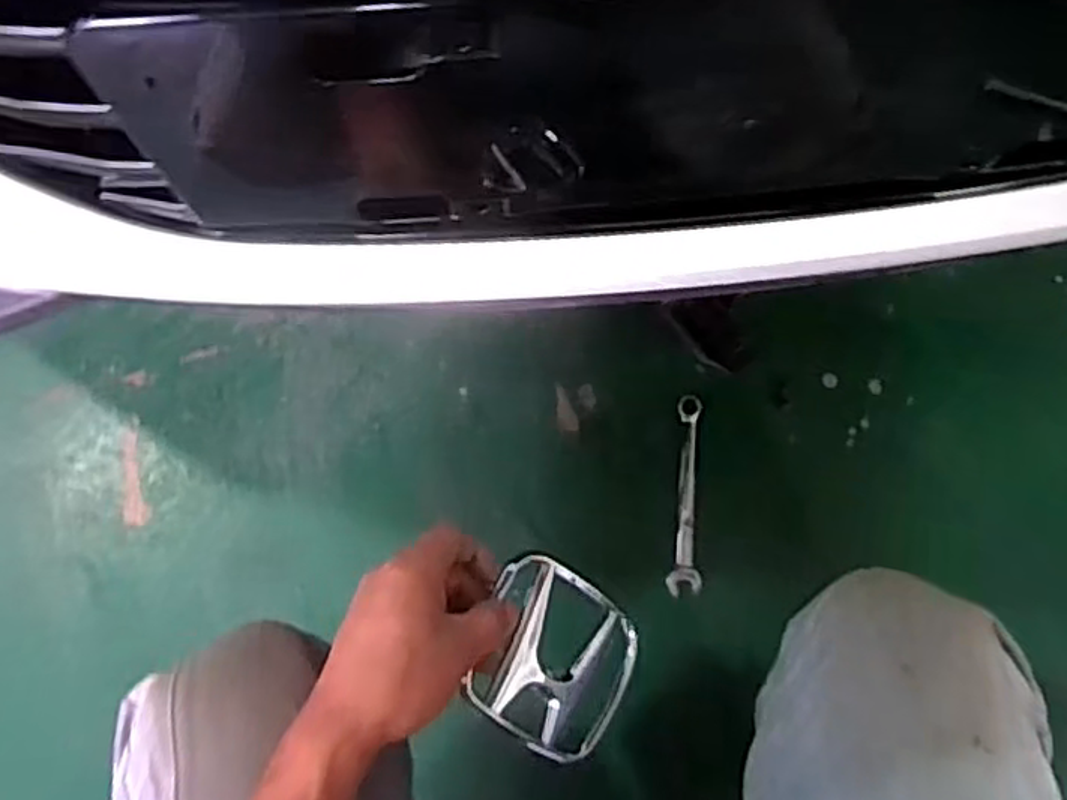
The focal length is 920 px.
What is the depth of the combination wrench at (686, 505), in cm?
84.8
